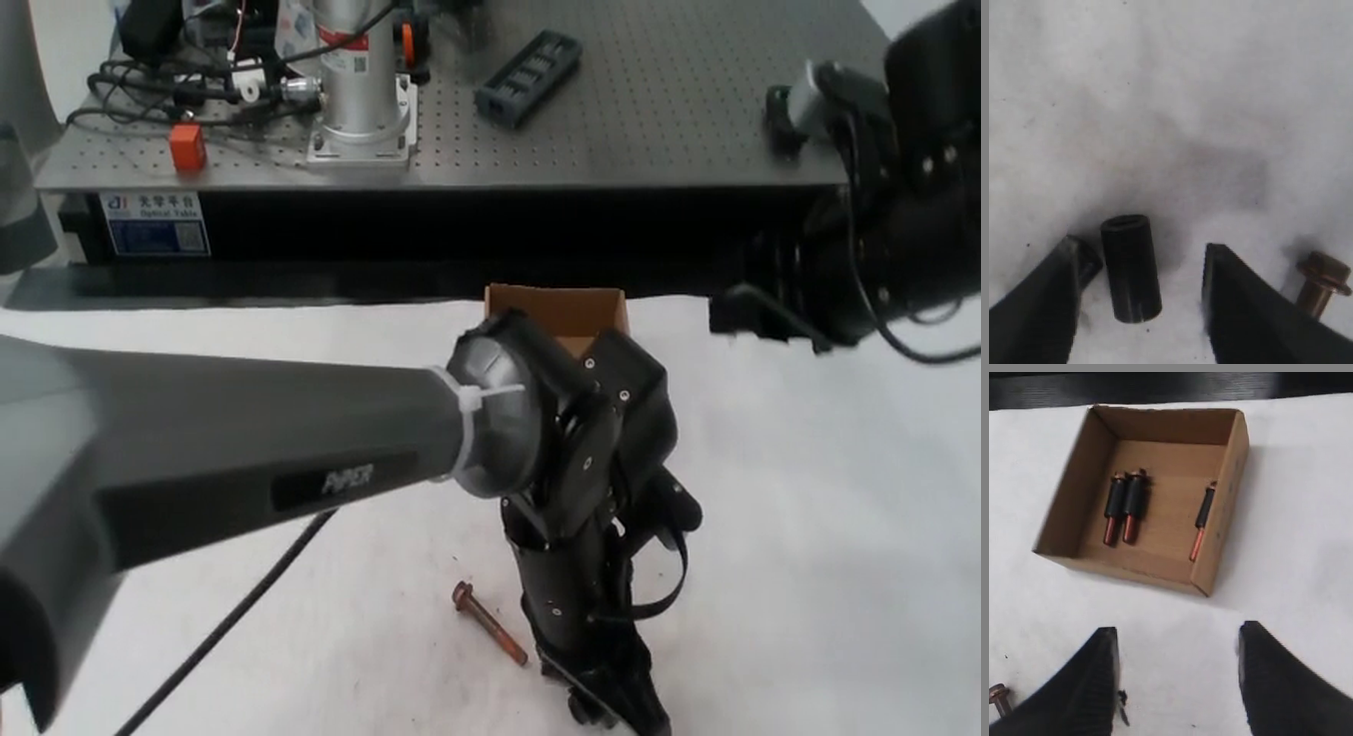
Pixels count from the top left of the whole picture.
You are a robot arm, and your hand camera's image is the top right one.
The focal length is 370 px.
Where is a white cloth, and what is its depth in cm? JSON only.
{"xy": [1125, 91], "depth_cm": 14.0}
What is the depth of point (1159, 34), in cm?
13.9
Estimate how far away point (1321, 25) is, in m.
0.146
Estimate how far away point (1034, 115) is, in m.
0.137
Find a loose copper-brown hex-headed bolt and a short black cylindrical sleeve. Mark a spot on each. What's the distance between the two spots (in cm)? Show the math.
Loose copper-brown hex-headed bolt: pixel (1321, 283), depth ≈ 14.4 cm
Short black cylindrical sleeve: pixel (1130, 267), depth ≈ 13.1 cm
Offset in the image plane ≈ 7.4 cm
Depth offset = 14.4 − 13.1 = 1.3 cm
Distance = √(offset in the image plane² + depth offset²) = √(7.4² + 1.3²) = 7.5 cm
